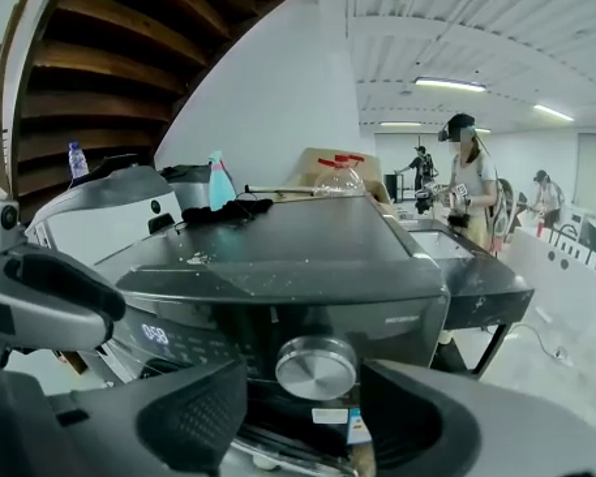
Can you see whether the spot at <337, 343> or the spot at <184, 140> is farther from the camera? The spot at <184, 140>.
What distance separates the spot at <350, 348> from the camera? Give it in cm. 13.4 cm.
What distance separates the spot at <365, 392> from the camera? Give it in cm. 8.6 cm.
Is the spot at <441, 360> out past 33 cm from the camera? Yes.
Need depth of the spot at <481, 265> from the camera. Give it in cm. 62.7 cm.
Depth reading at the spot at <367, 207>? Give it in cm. 41.7 cm.
